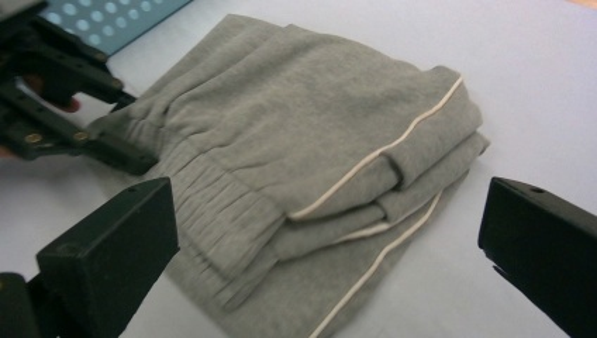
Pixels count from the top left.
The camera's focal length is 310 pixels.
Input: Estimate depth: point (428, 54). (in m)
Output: approximately 0.248m
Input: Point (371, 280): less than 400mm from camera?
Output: yes
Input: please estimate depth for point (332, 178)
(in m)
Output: approximately 0.156m
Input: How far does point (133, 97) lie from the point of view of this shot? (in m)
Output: approximately 0.221m
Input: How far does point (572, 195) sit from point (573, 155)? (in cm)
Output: approximately 2.9cm
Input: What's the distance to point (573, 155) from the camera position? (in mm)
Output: approximately 188mm
